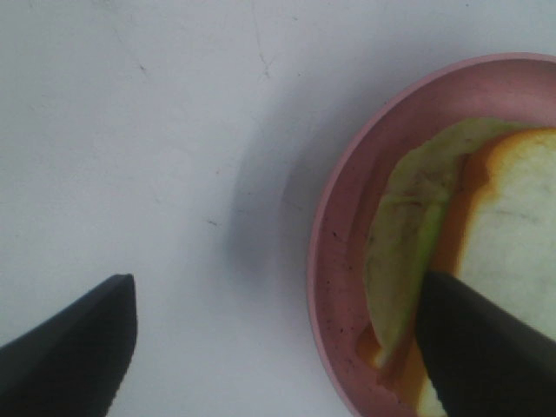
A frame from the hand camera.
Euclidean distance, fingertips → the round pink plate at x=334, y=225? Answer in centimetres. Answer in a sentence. The Euclidean distance from the gripper fingertips to the round pink plate at x=334, y=225 is 10.7 cm.
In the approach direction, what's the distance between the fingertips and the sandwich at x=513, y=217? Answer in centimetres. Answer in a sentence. The sandwich at x=513, y=217 lies ahead of the gripper tips, along the gripper axis, by 6.9 cm.
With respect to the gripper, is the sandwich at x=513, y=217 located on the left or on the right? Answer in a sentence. With the gripper as reference, the sandwich at x=513, y=217 sits to the right.
